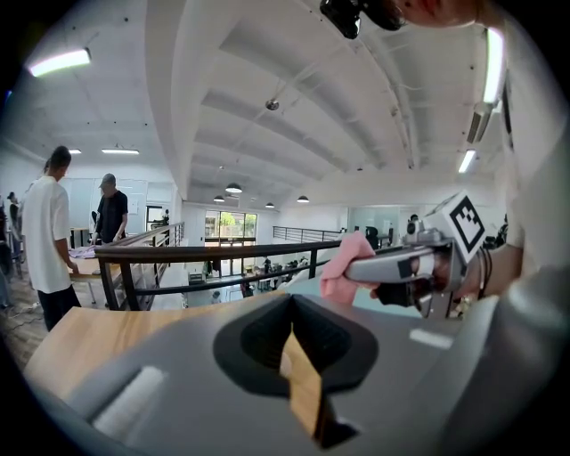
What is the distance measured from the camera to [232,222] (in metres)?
7.013

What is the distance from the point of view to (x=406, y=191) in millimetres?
4148

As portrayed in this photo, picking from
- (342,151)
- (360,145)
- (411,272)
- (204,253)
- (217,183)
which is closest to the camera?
(411,272)

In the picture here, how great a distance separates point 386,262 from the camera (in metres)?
0.125

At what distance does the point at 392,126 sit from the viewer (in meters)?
2.397

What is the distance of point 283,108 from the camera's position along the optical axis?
8.430ft

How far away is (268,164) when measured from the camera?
5.251m

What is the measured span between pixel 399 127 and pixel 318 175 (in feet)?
14.483

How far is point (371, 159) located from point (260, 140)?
384.8 cm

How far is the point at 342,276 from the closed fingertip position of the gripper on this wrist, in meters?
0.076

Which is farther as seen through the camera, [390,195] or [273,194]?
[273,194]

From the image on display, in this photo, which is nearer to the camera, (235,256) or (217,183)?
(235,256)

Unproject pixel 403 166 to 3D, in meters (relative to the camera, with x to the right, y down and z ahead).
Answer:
(4.498, -2.399, 4.065)

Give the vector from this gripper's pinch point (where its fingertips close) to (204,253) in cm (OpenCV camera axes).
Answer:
(-49.6, 9.3, 58.5)

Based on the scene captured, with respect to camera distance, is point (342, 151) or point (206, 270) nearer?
point (342, 151)

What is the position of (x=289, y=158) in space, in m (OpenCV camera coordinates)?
(-0.005, -2.791, 5.010)

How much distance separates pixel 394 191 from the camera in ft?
14.672

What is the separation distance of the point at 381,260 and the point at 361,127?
13.830 ft

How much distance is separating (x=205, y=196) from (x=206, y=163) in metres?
2.448

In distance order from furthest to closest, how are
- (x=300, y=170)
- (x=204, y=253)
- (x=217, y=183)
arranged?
(x=217, y=183)
(x=300, y=170)
(x=204, y=253)

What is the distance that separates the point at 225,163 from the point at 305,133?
3.450 metres

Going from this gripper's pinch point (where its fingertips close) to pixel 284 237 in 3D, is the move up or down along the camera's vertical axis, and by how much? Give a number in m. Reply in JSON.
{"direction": "down", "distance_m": 0.473}

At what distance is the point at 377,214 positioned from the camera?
5872 mm

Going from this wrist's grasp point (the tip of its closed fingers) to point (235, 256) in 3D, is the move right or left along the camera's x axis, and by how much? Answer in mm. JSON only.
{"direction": "left", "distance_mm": 350}

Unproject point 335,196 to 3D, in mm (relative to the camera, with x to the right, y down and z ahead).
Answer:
(2187, -1501, 6107)

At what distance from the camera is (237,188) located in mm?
4051

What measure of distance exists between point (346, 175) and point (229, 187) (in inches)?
194.73
